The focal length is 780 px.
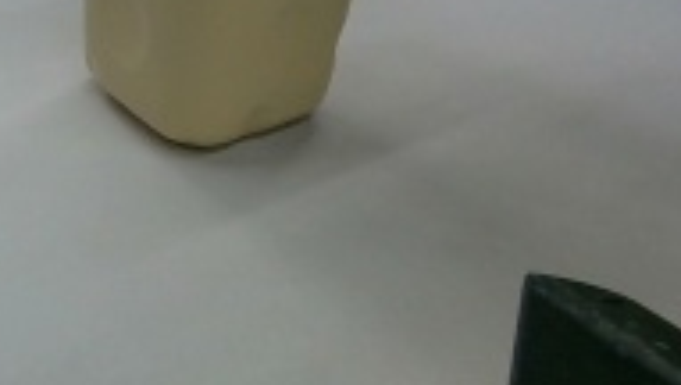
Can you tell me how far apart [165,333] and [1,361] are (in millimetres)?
49

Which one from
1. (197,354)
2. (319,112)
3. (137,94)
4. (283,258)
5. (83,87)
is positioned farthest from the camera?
(319,112)

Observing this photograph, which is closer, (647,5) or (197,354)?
(197,354)

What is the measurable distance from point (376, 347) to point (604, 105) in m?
0.224

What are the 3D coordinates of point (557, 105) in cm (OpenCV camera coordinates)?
(10.1, -4.1, 40.3)

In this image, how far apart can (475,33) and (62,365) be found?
0.321 m

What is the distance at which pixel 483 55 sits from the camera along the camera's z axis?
435 mm

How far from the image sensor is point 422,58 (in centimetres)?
41.9

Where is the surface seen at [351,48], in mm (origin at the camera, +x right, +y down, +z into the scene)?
(3, -73, 415)

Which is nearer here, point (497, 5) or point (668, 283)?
point (668, 283)

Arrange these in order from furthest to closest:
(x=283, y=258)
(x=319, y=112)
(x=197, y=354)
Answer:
1. (x=319, y=112)
2. (x=283, y=258)
3. (x=197, y=354)

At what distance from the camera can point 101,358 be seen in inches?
8.30

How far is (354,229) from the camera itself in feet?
0.947

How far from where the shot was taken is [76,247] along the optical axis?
9.69 inches

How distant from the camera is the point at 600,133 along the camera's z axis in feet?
1.269

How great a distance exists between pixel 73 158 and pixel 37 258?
0.059 meters

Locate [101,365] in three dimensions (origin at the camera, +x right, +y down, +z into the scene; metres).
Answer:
(-0.067, 0.049, 0.209)

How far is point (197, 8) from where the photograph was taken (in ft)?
0.855

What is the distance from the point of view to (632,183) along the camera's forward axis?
35.7 cm

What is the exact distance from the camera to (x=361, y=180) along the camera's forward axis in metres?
0.316

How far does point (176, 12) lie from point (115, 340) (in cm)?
11.4

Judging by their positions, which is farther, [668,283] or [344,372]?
[668,283]

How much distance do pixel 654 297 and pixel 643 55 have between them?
0.706ft
